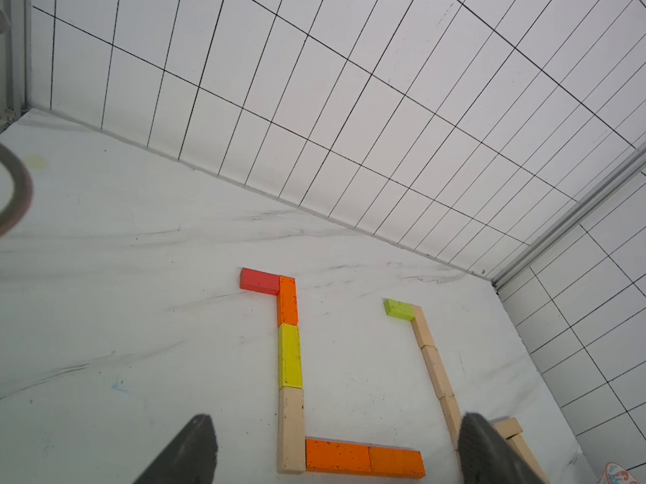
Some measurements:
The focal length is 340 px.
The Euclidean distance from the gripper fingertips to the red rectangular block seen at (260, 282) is 0.445 metres.
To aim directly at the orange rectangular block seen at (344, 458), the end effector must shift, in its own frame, down.
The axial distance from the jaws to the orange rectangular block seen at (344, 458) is 0.196 metres.
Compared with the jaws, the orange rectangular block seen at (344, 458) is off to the right.
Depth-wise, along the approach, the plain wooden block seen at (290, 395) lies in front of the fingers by 0.238 metres.
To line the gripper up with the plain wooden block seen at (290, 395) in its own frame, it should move 0.049 metres to the left and 0.276 metres down.
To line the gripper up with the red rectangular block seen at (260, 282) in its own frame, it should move 0.106 metres to the left and 0.210 metres down.
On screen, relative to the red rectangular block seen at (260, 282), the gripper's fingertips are lower.
